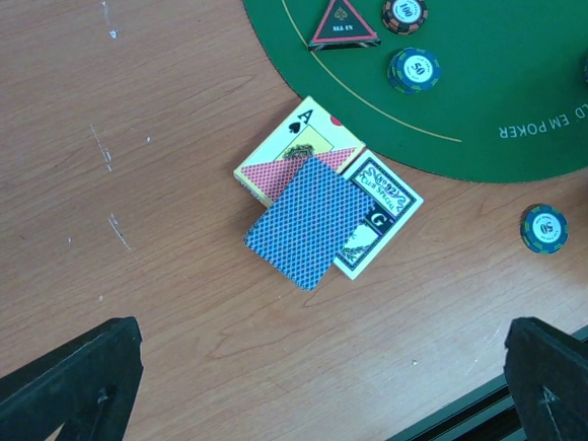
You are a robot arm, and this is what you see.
[request] In the end effector's frame, what displacement reaches the red-black triangular marker? Report lengths in cm.
[reply] Right: 2 cm; up: 6 cm; forward: 32 cm.
[request] Left or right: which way must the jaws travel to line up with the blue chip seen at x=543, y=227?
[reply] Right.
